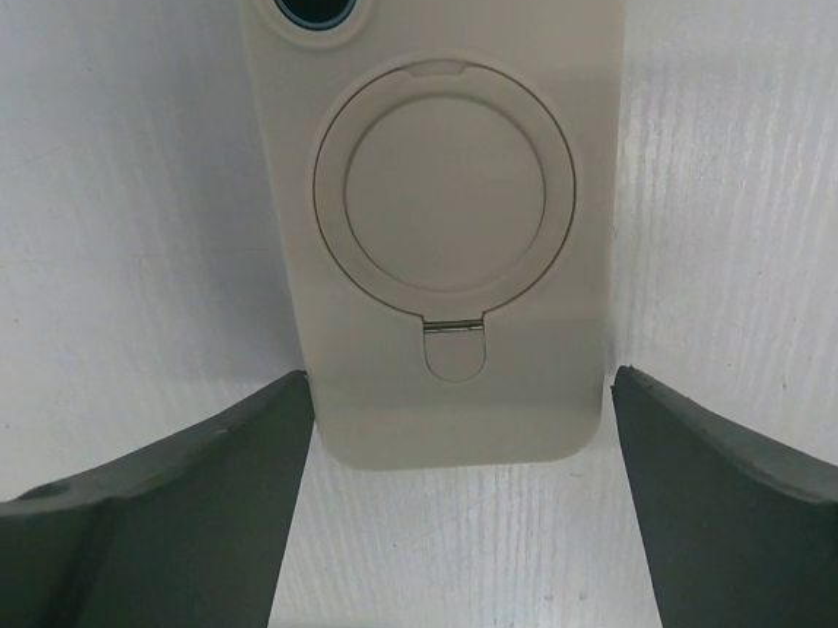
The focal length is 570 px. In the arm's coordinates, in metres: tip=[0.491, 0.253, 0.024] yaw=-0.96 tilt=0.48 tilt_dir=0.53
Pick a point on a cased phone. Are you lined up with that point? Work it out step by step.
Cased phone: at (435, 92)
Spot straight below the gripper: (463, 380)
Error right in the picture: about -0.005 m
Error up in the picture: about 0.071 m
Picture right, in the arm's axes = (cos(yaw), sin(yaw)) = (cos(-0.96), sin(-0.96)) = (0.574, -0.819)
Picture up, in the arm's axes = (-sin(yaw), cos(yaw)) = (0.819, 0.574)
Move = error right * picture right + error up * picture up = -0.005 * (0.574, -0.819) + 0.071 * (0.819, 0.574) = (0.055, 0.045) m
New position = tip + move = (0.491, 0.253) + (0.055, 0.045) = (0.546, 0.298) m
Length of the move = sqrt(0.055^2 + 0.045^2) = 0.071 m
Lined up (within 0.02 m)? 0.071 >= 0.02, so no
